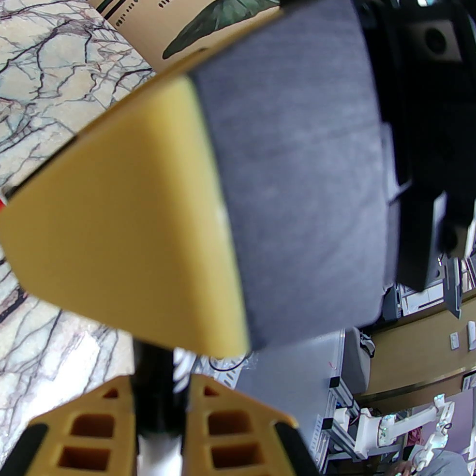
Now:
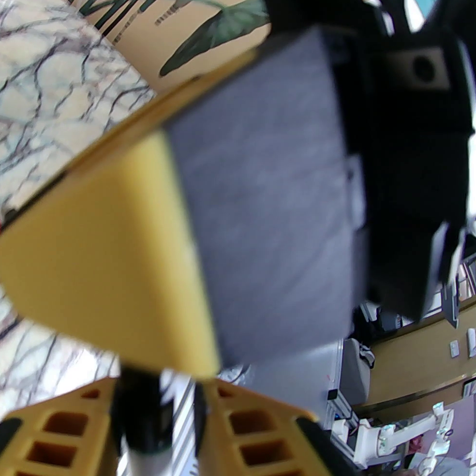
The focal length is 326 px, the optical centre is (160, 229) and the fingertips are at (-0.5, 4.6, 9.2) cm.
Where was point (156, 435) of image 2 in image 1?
[166, 418]
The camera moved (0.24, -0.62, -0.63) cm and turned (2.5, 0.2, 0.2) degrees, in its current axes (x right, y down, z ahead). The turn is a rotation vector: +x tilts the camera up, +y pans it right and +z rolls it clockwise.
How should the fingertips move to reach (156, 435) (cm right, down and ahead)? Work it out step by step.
Same point in image 1: (166, 418)
Lens distortion: small
Without the rotation = (166, 418) rotated by (-2.5, -0.2, -0.2) degrees = (166, 437)
Shift in x = 166 - 156 = 10 px
Pixels from centre = 166 - 160 = 6 px
Depth = (focal length · move right - pixels from centre · move ahead) / shift = (326 · 0.24 - 6 · (-0.63)) / 10 = (78.24 - (-3.78)) / 10 = 82.02 / 10 = 8.2 cm
Right of the camera ≈ -0.1 cm
Down from the camera ≈ 6.2 cm
Offset = (right, down, depth) - fingertips = (-0.1, 6.2, 8.2) - (-0.5, 4.6, 9.2) = (0.4, 1.6, -1.0) cm
Between the fingers? yes
